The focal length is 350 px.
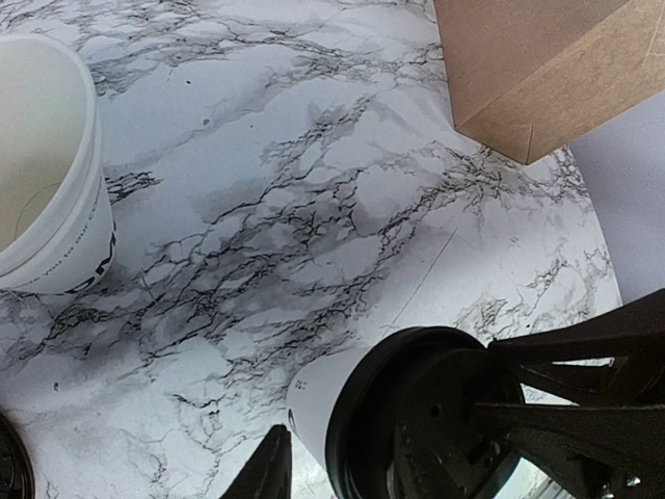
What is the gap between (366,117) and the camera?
0.936ft

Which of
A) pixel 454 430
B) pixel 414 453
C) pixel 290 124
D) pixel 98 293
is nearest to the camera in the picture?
pixel 414 453

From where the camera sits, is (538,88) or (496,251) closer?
(538,88)

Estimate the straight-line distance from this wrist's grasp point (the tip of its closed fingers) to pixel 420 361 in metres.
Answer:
0.04

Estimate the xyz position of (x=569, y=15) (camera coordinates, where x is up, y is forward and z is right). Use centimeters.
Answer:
(19.3, 19.2, 18.5)

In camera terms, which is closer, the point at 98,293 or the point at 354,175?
the point at 98,293

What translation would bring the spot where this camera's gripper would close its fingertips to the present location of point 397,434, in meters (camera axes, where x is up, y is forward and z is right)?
(0.003, -0.004, 0.015)

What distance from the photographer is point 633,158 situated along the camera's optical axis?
1.319 ft

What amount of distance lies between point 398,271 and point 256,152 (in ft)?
0.45

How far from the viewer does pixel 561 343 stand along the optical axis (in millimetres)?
107

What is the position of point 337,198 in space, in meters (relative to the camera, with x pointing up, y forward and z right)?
(0.043, 0.254, -0.001)

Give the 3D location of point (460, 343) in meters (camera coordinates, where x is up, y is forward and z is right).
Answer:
(-0.035, 0.132, 0.049)

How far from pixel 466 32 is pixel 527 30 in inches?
4.11

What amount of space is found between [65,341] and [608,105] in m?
0.47

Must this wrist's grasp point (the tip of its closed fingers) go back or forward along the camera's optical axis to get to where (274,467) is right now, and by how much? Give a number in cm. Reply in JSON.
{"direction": "back", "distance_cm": 2.3}

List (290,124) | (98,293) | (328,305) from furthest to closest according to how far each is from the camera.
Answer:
(290,124) > (328,305) > (98,293)

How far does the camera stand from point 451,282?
281 millimetres

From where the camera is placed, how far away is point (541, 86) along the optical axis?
248 millimetres

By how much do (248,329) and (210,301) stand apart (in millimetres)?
29

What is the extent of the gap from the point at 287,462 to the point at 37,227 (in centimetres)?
9.3

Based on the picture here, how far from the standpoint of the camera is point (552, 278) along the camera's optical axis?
1.141 ft

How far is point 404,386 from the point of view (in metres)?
0.11

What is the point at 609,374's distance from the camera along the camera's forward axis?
11.6cm

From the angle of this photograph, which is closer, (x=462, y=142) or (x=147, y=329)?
(x=147, y=329)

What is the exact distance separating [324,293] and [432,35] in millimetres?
351

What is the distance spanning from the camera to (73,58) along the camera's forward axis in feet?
0.26

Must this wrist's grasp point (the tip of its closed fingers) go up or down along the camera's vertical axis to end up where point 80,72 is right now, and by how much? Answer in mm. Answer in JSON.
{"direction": "up", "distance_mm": 111}
